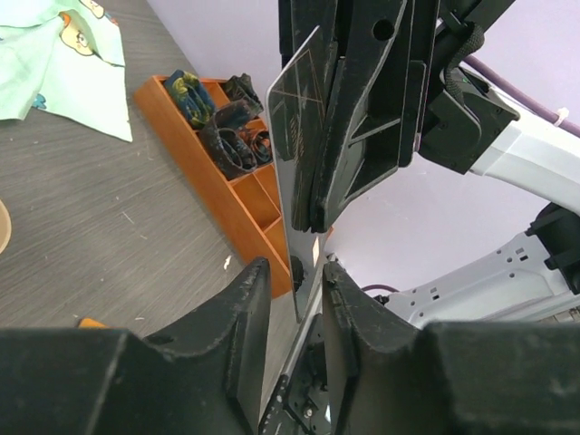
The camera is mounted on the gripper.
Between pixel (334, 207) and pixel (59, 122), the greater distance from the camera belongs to pixel (59, 122).
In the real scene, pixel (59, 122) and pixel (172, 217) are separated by 15.6 centimetres, point to point.
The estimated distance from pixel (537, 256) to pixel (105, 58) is 57.5 centimetres.
